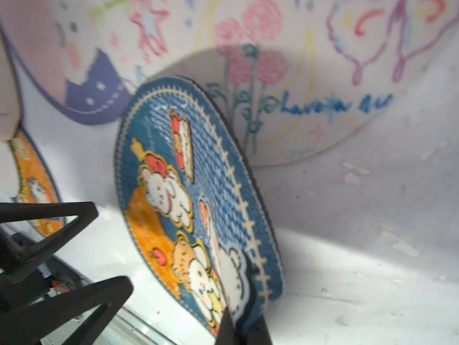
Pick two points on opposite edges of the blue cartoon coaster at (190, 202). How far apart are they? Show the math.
Actual span ≈ 12.8 cm
Edges: (141, 86), (242, 331)
Span in the image = √((242 − 141)² + (331 − 86)²) = 265 px
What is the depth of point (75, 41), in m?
0.145
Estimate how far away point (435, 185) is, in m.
0.082
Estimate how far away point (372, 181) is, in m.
0.092
